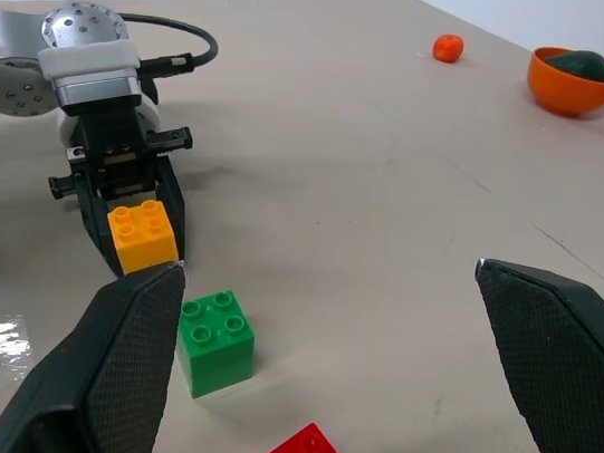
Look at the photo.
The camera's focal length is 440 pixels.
delta depth the point at (48, 51) vs the point at (230, 346)?
Answer:
The difference in camera distance, the point at (48, 51) minus the point at (230, 346), is 0.041 m.
From where this photo was taken, how far away is the point at (44, 208)?
Answer:
From the viewpoint of this photo, the point at (44, 208) is 0.296 m away.
Can you measure the point at (48, 51) to the point at (568, 270)?
Answer:
The point at (48, 51) and the point at (568, 270) are 0.359 m apart.
Any idea how far the point at (230, 346) is from the point at (38, 198)?
Answer:
As the crow flies, the point at (230, 346) to the point at (38, 198) is 0.200 m.
depth of the point at (38, 198)
Answer:
Relative to the camera, the point at (38, 198) sits at a depth of 0.302 m.
Determine the distance from the point at (352, 264) to the point at (44, 208).
Answer:
In the real scene, the point at (352, 264) and the point at (44, 208) are separated by 0.213 m, point to point.
What's the range from the camera to the point at (352, 264)?
Answer:
The estimated depth of the point at (352, 264) from the camera is 0.289 m.
Which of the point at (15, 32) and the point at (568, 270) is at the front, depth-wise?
Answer:
Of the point at (15, 32) and the point at (568, 270), the shallower in depth is the point at (15, 32).
